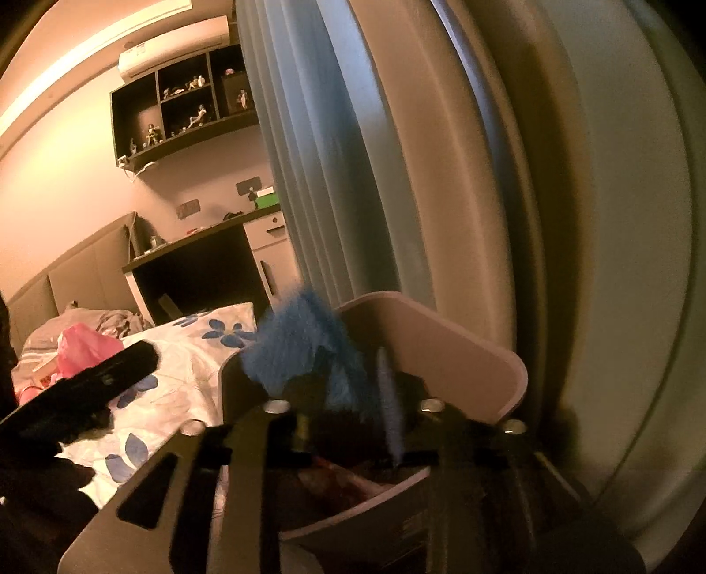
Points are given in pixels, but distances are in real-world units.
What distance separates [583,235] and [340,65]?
0.485 m

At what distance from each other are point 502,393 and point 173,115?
78.81 inches

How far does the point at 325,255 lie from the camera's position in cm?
82.8

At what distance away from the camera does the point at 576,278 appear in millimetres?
234

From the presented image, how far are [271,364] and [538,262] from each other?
246mm

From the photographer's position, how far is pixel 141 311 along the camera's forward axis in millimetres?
1153

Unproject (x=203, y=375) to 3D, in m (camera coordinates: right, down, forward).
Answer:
(-0.186, 0.108, 0.296)

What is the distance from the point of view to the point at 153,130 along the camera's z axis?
1.215 meters

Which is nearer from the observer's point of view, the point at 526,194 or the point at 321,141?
the point at 526,194

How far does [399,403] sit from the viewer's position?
0.270ft

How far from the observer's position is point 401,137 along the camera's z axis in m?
0.333

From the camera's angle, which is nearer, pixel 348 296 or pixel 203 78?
pixel 348 296

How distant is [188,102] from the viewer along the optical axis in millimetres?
1197

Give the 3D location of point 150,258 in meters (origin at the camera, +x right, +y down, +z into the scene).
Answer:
(-1.036, -0.164, 1.124)

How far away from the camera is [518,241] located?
0.219 metres

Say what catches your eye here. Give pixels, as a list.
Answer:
- red wrapper [343,481]

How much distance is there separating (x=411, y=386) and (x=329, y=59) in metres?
0.657

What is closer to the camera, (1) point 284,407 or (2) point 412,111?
(1) point 284,407
